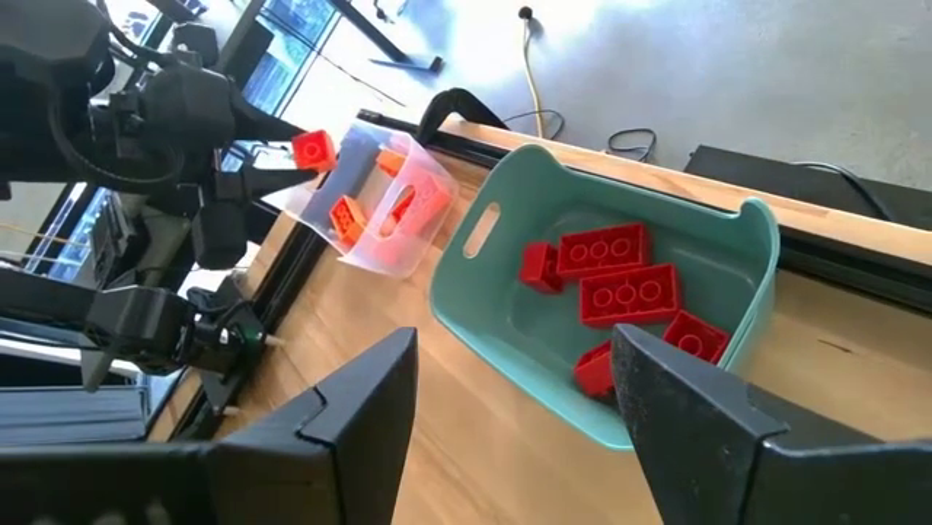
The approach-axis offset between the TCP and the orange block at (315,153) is 0.351 meters.
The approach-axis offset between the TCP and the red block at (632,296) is 0.196 meters.
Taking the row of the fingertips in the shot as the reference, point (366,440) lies below it.
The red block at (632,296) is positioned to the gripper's right.
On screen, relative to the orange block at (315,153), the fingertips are lower.
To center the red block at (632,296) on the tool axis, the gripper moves 0.096 meters to the right and 0.077 meters down.
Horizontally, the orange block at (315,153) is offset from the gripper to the left.
